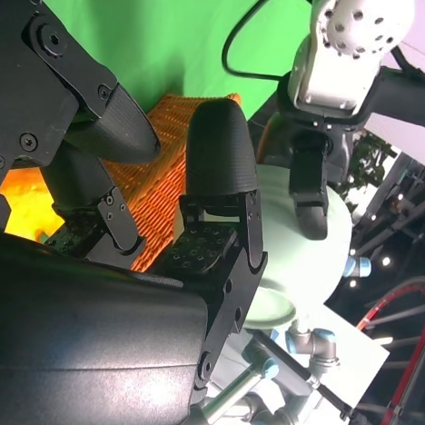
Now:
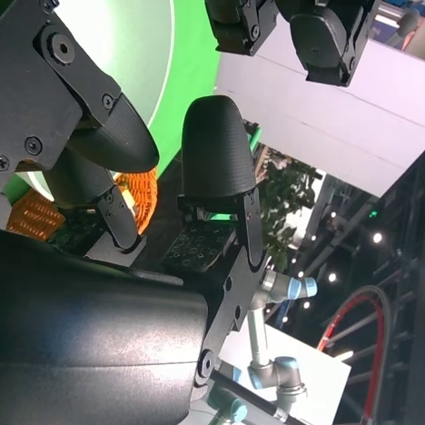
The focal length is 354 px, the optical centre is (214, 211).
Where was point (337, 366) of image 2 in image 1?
[375, 348]
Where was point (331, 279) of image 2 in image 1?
[385, 262]
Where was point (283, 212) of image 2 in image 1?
[347, 187]
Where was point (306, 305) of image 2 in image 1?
[352, 284]
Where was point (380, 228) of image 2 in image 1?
out of view
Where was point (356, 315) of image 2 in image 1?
[404, 303]
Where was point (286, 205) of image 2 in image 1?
[351, 180]
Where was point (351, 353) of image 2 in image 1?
[391, 340]
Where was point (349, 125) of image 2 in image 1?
out of view
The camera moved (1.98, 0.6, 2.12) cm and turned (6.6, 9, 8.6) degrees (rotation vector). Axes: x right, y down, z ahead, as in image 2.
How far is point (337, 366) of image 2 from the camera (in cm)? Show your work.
In image 1: (375, 348)
Lens distortion: small
With the camera's turn undone = (375, 348) rotated by (-6.6, -9, -8.6) degrees = (339, 365)
Parallax in x = 339 - 337 = 2 px, too small to triangulate
Depth by eye: about 197.0 cm
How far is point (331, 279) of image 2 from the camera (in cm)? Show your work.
In image 1: (385, 262)
Lens distortion: small
With the camera's turn undone = (385, 262) rotated by (-6.6, -9, -8.6) degrees = (332, 279)
Parallax in x = 332 - 331 = 1 px, too small to triangulate
Depth by eye: about 529.0 cm
